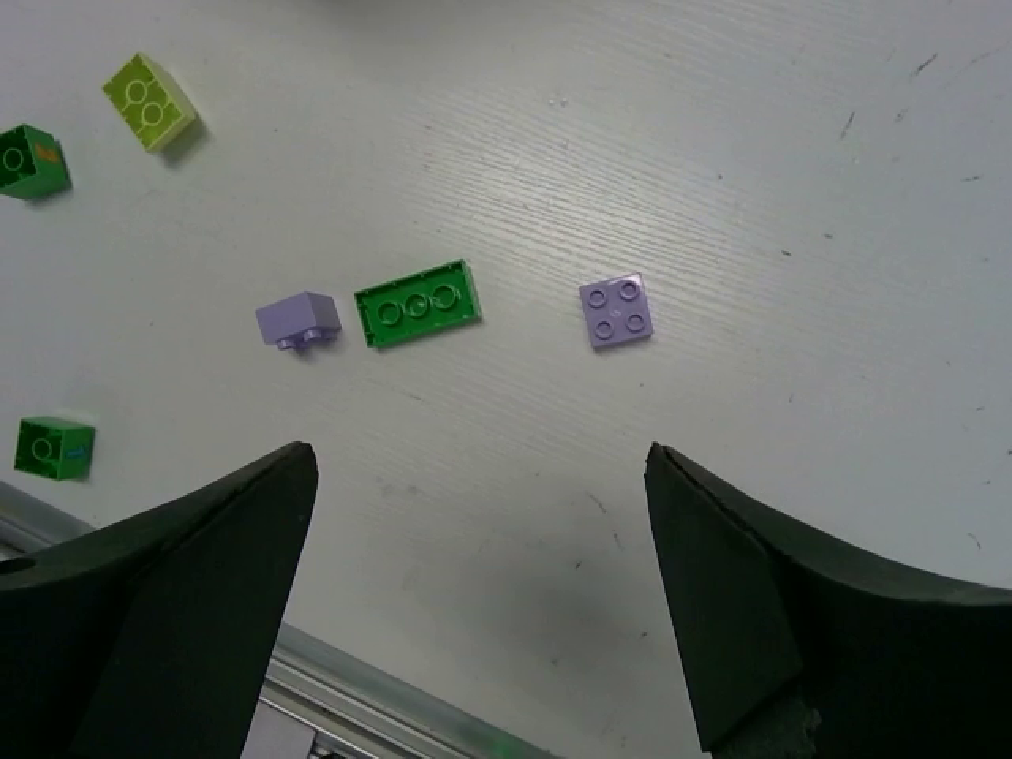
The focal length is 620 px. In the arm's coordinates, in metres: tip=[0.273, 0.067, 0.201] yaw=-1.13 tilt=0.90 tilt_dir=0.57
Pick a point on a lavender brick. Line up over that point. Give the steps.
Lavender brick: at (617, 312)
Where the gripper would land: (549, 420)
Gap right in the picture ≈ 0.035 m
Gap up in the picture ≈ 0.055 m
Picture right, in the arm's axes = (cos(yaw), sin(yaw)) = (cos(-1.13), sin(-1.13)) = (0.427, -0.904)
Picture up, in the arm's axes = (-sin(yaw), cos(yaw)) = (0.904, 0.427)
Move = gap right * picture right + gap up * picture up = 0.035 * (0.427, -0.904) + 0.055 * (0.904, 0.427) = (0.065, -0.008) m
Goal = tip + move = (0.273, 0.067) + (0.065, -0.008) = (0.338, 0.059) m
Length of the move = sqrt(0.065^2 + (-0.008)^2) = 0.065 m
Lined up to begin with (within 0.02 m)? 0.065 >= 0.02, so no
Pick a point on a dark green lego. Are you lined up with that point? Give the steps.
Dark green lego: at (54, 446)
Where the gripper would land: (549, 420)
Gap right in the picture ≈ -0.293 m
Gap up in the picture ≈ -0.020 m
Picture right, in the arm's axes = (cos(yaw), sin(yaw)) = (cos(-1.13), sin(-1.13)) = (0.427, -0.904)
Picture up, in the arm's axes = (-sin(yaw), cos(yaw)) = (0.904, 0.427)
Move = gap right * picture right + gap up * picture up = -0.293 * (0.427, -0.904) + (-0.020) * (0.904, 0.427) = (-0.143, 0.256) m
Goal = tip + move = (0.273, 0.067) + (-0.143, 0.256) = (0.130, 0.323) m
Length of the move = sqrt((-0.143)^2 + 0.256^2) = 0.293 m
Lined up (within 0.02 m)? 0.293 >= 0.02, so no
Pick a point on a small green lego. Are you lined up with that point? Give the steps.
Small green lego: at (419, 304)
Where the gripper would land: (549, 420)
Gap right in the picture ≈ -0.070 m
Gap up in the picture ≈ 0.063 m
Picture right, in the arm's axes = (cos(yaw), sin(yaw)) = (cos(-1.13), sin(-1.13)) = (0.427, -0.904)
Picture up, in the arm's axes = (-sin(yaw), cos(yaw)) = (0.904, 0.427)
Move = gap right * picture right + gap up * picture up = -0.070 * (0.427, -0.904) + 0.063 * (0.904, 0.427) = (0.027, 0.090) m
Goal = tip + move = (0.273, 0.067) + (0.027, 0.090) = (0.300, 0.157) m
Length of the move = sqrt(0.027^2 + 0.090^2) = 0.094 m
Lined up (within 0.02 m)? 0.094 >= 0.02, so no
